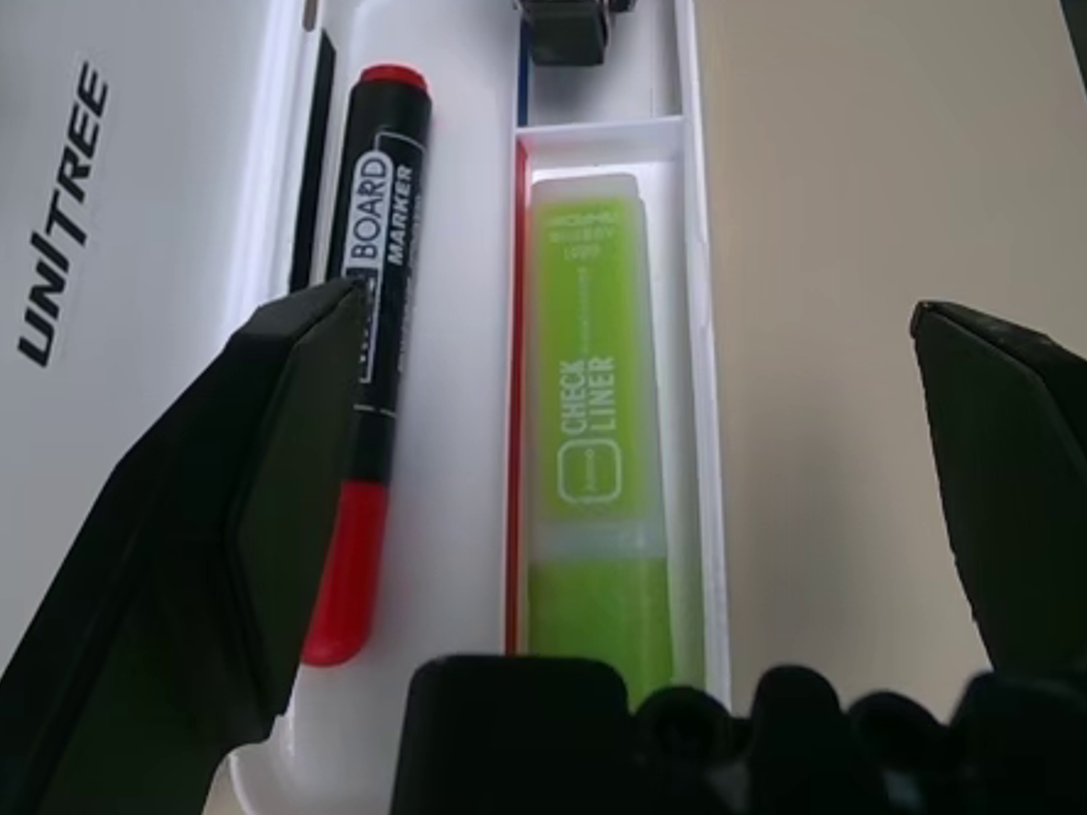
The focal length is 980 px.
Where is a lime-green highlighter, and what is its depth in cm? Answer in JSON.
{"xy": [592, 450], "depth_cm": 17.7}
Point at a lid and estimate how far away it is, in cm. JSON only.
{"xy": [65, 222], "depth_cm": 15.9}
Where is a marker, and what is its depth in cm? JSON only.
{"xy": [374, 236], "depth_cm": 19.7}
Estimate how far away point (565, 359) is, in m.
0.185
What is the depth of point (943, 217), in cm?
20.6
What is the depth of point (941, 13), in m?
0.225
